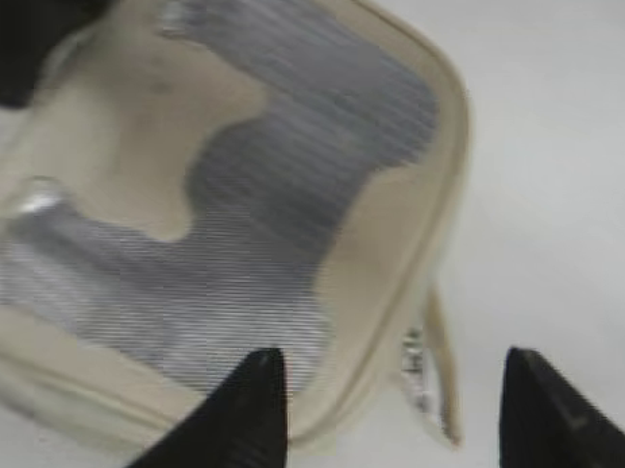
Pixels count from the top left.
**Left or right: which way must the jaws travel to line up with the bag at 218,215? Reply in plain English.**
Compared with the jaws, the bag at 218,215 is off to the left.

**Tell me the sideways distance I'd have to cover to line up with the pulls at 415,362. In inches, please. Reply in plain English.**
In the left-right direction, the pulls at 415,362 is displaced from the claw by 0.6 inches to the right.

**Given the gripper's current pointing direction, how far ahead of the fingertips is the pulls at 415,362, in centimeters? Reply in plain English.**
Along the gripper's pointing direction, the pulls at 415,362 lies ahead of the fingertips by 21.1 centimeters.

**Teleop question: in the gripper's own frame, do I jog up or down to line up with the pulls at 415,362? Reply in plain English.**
In gripper coordinates, pointing straight at the pulls at 415,362 requires the gripper to move down.

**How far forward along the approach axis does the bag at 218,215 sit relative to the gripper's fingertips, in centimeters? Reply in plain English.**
The fingertips would draw even with the bag at 218,215 after a forward move of 11.3 centimeters.

